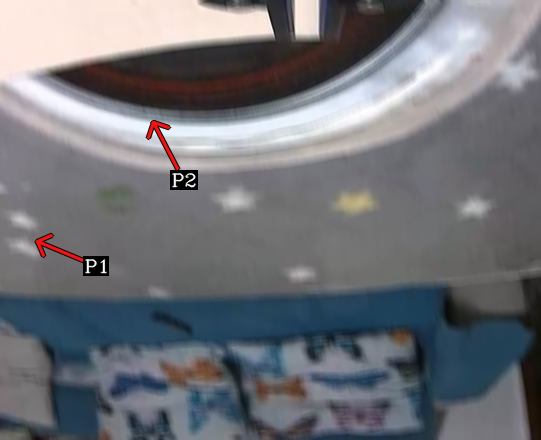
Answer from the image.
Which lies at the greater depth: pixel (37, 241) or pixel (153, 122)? Looks like pixel (37, 241).
